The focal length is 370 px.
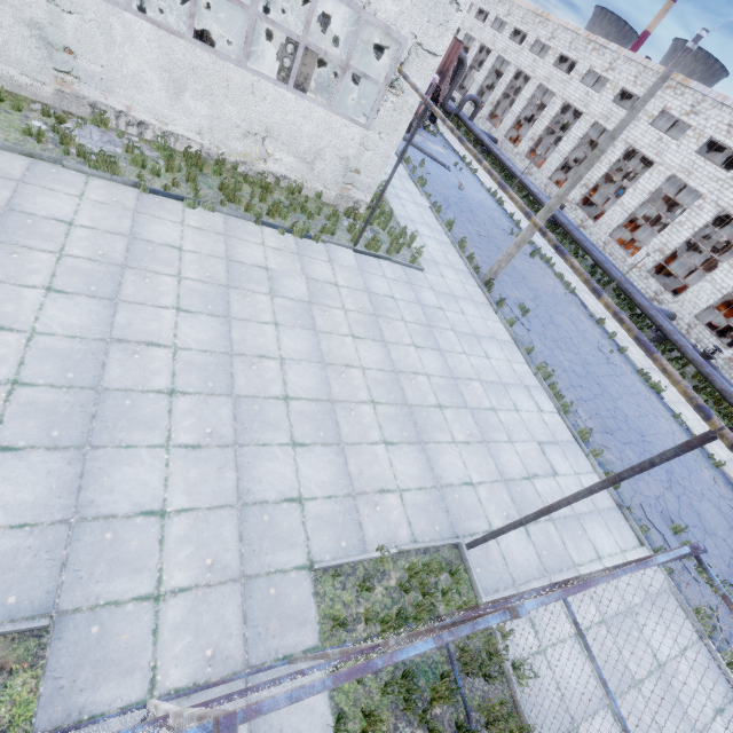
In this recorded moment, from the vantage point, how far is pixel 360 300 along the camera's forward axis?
10.5 meters

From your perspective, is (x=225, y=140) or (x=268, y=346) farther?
(x=225, y=140)

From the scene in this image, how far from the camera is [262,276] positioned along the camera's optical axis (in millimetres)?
9195

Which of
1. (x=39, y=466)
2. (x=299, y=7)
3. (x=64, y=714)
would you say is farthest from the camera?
(x=299, y=7)

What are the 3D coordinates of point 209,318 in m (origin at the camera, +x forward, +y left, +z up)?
(7.56, 3.25, 0.98)

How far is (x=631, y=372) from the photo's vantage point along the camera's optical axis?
17219 mm

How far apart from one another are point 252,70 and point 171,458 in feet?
34.4

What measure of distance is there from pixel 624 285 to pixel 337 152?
821 inches

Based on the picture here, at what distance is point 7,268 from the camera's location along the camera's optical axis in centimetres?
623

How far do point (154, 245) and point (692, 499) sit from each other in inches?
695

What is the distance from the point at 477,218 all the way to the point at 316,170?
12223 mm

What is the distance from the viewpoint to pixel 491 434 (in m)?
9.49

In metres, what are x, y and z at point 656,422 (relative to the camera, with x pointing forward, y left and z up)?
(14.97, -11.86, -2.27)

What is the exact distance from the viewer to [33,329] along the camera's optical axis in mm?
5801

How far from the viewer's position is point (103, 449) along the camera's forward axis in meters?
5.21

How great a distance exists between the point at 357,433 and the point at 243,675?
410cm

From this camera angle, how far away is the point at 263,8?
27797 mm

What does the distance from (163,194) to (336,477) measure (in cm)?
829

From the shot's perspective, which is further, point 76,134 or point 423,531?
point 76,134

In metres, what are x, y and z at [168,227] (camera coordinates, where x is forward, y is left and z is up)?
(8.73, 4.70, 3.31)

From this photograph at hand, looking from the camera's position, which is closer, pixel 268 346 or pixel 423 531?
pixel 423 531

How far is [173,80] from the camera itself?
32.0 ft

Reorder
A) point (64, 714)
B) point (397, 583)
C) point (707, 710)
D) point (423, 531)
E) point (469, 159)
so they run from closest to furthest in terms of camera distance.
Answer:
1. point (64, 714)
2. point (397, 583)
3. point (423, 531)
4. point (707, 710)
5. point (469, 159)
